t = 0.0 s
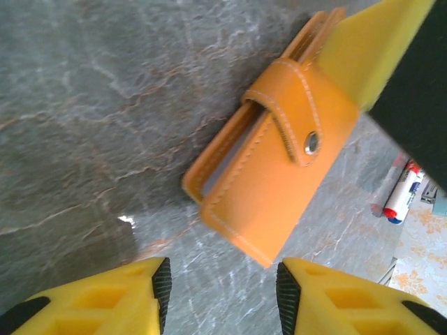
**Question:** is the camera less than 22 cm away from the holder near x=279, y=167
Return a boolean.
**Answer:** true

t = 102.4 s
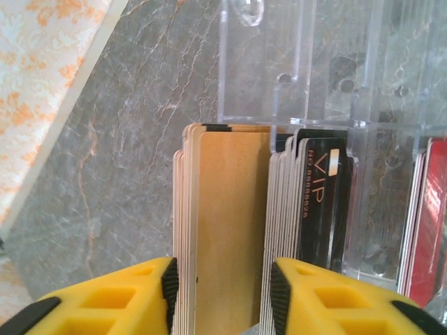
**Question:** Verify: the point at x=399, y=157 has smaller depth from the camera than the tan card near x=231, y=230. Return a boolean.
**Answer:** false

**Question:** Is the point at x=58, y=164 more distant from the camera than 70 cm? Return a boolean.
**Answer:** false

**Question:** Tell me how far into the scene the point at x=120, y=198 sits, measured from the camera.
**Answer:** ~28.2 cm

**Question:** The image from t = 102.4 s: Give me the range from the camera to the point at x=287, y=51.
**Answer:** ~18.7 cm

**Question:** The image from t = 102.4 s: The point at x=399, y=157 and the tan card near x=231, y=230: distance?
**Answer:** ~12.3 cm

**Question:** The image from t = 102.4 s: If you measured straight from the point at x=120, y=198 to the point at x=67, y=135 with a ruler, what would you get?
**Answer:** ~10.6 cm

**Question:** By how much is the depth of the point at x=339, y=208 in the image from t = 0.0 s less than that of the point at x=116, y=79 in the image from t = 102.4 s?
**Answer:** 3.6 cm

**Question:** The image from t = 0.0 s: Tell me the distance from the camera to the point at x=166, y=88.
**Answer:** ~8.7 cm

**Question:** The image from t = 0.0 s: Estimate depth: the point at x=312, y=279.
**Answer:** ~7.3 cm

